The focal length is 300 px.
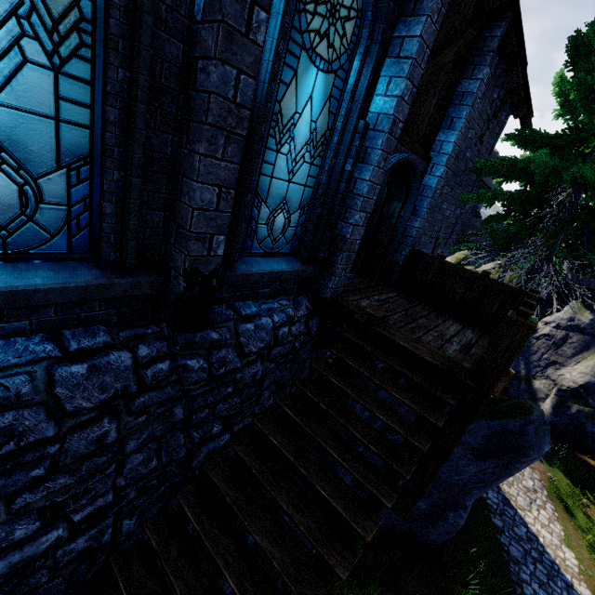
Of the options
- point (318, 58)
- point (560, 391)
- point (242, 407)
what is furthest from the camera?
point (560, 391)

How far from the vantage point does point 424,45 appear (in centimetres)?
425

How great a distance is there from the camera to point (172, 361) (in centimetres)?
347

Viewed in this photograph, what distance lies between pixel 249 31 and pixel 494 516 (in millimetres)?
16625

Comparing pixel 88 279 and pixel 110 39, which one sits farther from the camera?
pixel 88 279

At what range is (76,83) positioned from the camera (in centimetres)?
224

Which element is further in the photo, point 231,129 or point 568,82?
point 568,82

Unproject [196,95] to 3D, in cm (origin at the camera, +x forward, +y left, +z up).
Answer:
(262, 89, 178)

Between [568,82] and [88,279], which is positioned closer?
[88,279]

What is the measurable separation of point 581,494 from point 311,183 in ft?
65.7

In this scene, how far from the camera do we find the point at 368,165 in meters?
4.80

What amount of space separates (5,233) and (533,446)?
10.6 meters

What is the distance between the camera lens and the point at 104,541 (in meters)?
3.43

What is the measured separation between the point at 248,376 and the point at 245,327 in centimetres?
76

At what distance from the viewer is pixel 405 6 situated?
4.18 m

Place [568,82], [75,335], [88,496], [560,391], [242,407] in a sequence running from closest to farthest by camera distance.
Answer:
[75,335] < [88,496] < [242,407] < [568,82] < [560,391]

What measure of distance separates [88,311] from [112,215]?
1014 millimetres

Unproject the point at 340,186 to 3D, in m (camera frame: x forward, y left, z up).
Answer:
(5.00, -0.73, 1.87)

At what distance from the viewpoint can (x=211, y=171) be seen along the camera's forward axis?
9.16 feet

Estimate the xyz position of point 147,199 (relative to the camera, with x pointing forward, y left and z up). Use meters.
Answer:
(2.91, 1.47, 0.96)

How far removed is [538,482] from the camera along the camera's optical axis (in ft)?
45.6

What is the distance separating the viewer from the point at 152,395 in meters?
3.30

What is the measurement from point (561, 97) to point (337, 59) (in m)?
12.4
